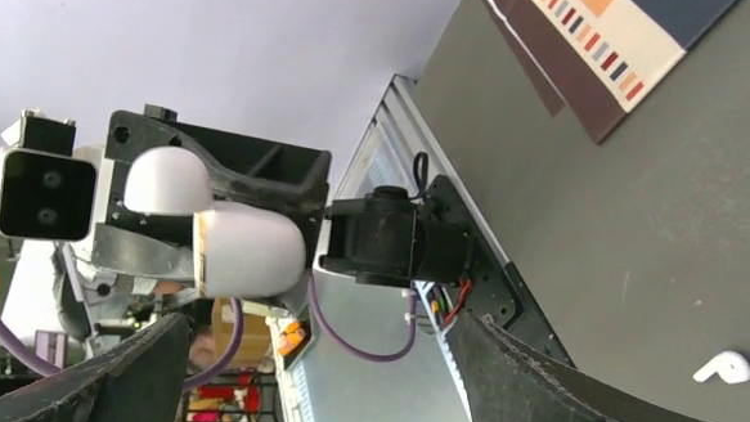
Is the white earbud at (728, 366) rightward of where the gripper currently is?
yes

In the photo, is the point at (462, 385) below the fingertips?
yes

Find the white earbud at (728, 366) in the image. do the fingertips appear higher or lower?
higher

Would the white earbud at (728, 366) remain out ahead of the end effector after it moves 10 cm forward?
no

